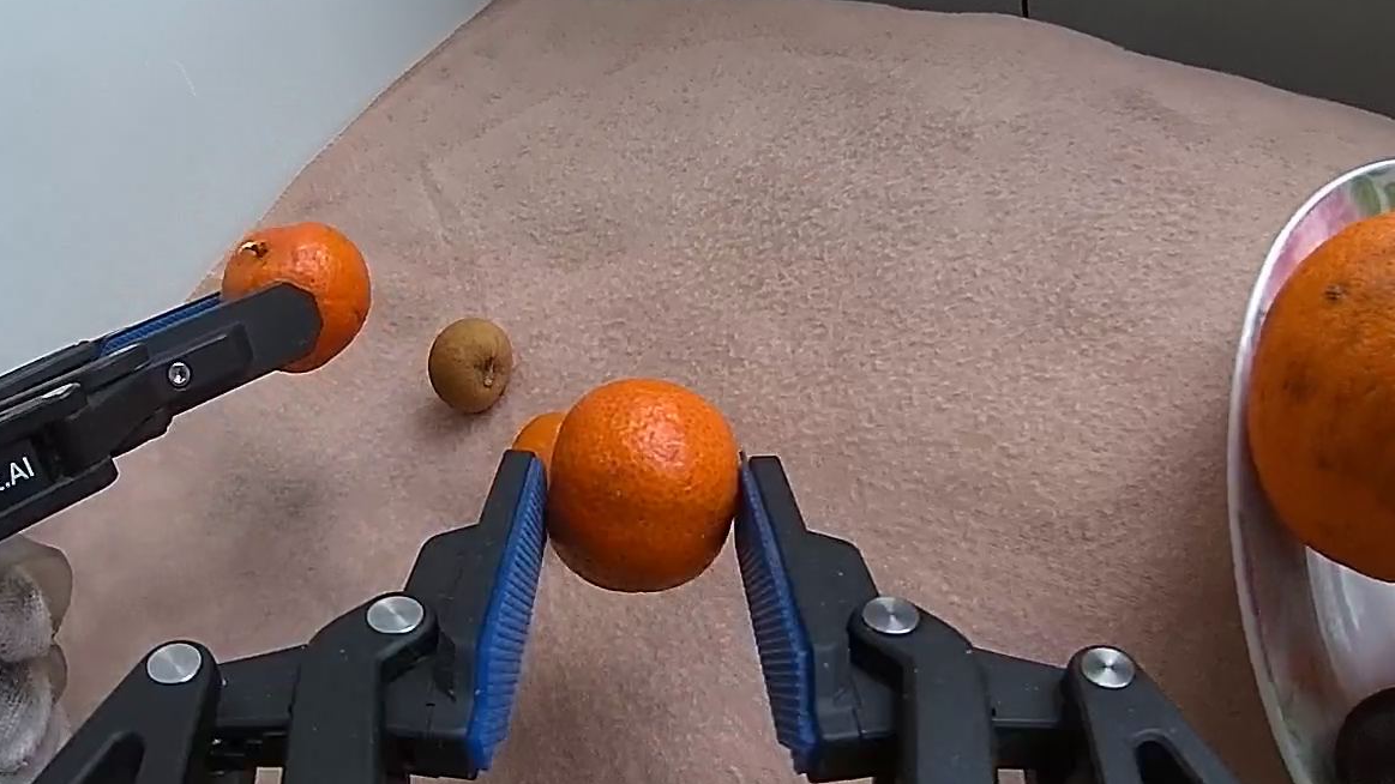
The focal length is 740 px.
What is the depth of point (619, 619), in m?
0.160
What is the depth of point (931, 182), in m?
0.205
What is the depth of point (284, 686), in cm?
6.8
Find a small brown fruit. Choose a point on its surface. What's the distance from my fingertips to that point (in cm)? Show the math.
Where the fingertips would meet: pixel (638, 492), depth ≈ 12.9 cm
Small brown fruit: pixel (470, 361), depth ≈ 20.7 cm
Forward = object depth − fingertip depth = 20.7 − 12.9 = 7.8 cm
Right of the fingertips ≈ -4.7 cm
Down from the fingertips ≈ -1.6 cm
Straight-line distance = √(forward² + right² + down²) = √(7.8² + (-4.7)² + (-1.6)²) = 9.2 cm
